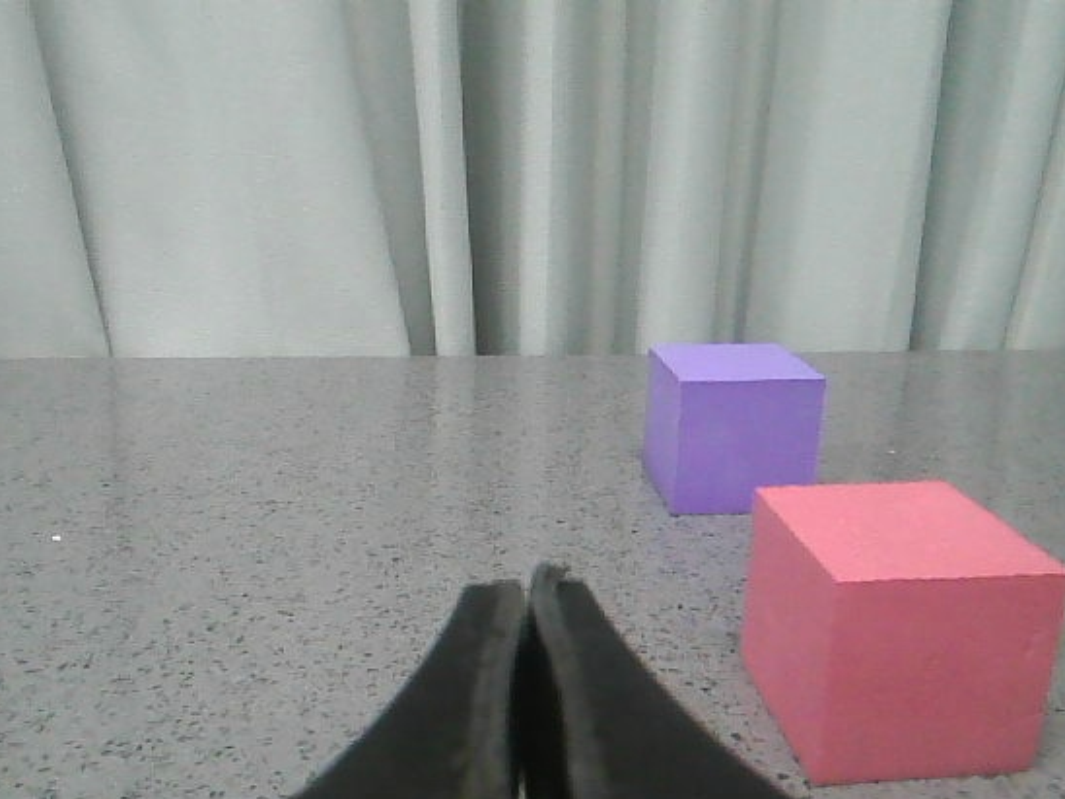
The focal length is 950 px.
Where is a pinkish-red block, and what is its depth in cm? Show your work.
Pixel: (902, 630)
Opposite edges: (743, 632), (1060, 632)
Apparent size = 1060 − 743 = 317 px
Actual size ≈ 8.5 cm
Distance = focal length × actual size ÷ apparent size = 950 × 8.5 ÷ 317 = 25.5 cm
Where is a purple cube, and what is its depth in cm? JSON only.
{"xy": [735, 409], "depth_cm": 38.9}
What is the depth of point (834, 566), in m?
0.235
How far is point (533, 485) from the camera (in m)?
0.434
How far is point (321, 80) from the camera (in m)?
0.591
